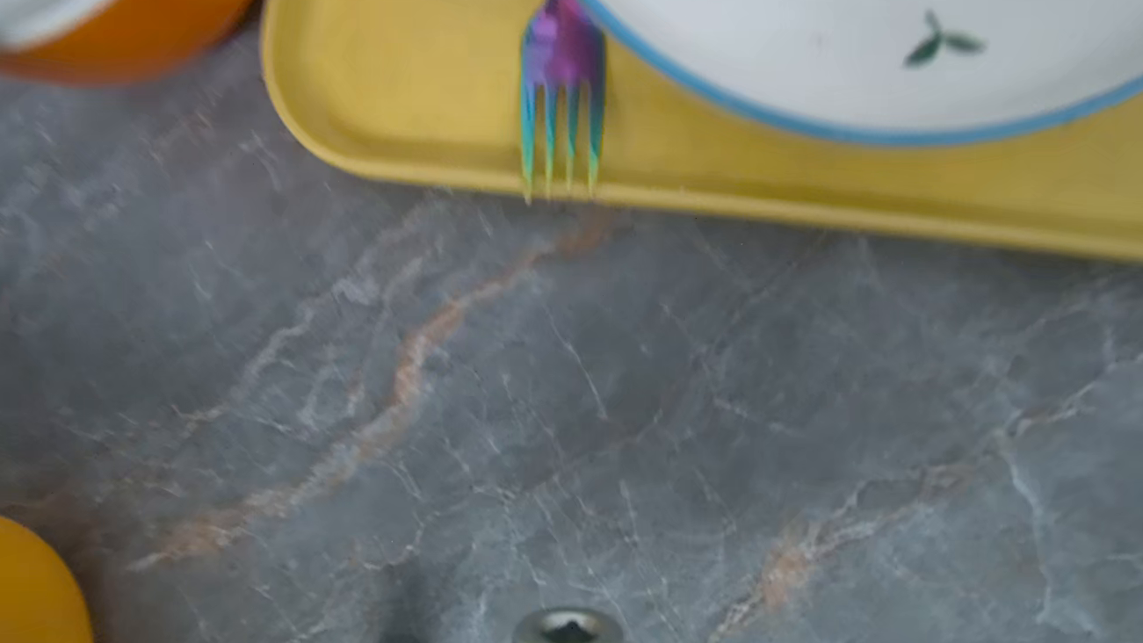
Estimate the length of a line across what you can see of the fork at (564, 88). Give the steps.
Real size ≈ 2.2 cm
Edge pixels: (522, 88), (604, 88)
Size in pixels = 604 - 522 = 82 px
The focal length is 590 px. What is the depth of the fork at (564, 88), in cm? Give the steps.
Depth = focal length · real size / size in pixels = 590 · 2.2 / 82 = 15.8 cm
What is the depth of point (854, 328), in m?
0.155
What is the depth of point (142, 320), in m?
0.178
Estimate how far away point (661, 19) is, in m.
0.150
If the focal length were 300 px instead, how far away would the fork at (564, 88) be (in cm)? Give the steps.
Depth = focal length · real size / size in pixels = 300 · 2.2 / 82 = 8.0 cm
